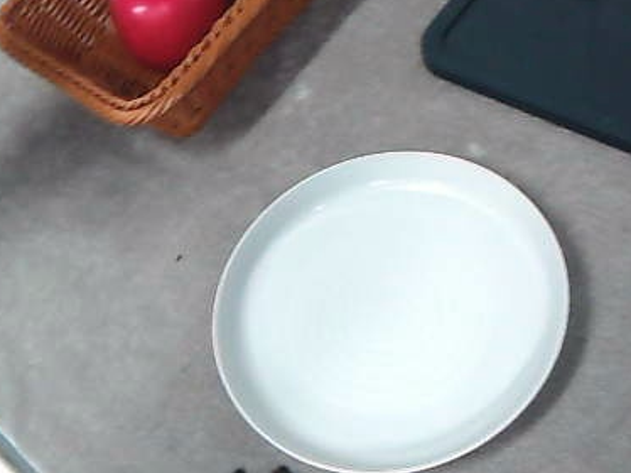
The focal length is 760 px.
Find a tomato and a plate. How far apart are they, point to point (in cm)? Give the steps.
Tomato: pixel (164, 2), depth: about 46.4 cm
Plate: pixel (392, 311), depth: about 40.6 cm
Offset across the image: about 22.7 cm
Depth offset = 46.4 - 40.6 = 5.8 cm
Straight-line distance = sqrt(offset across the image^2 + depth offset^2) = sqrt(22.7^2 + 5.8^2) = 23.4 cm
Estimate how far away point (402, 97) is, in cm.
46.7
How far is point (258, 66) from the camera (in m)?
0.521
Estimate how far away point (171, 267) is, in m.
0.477
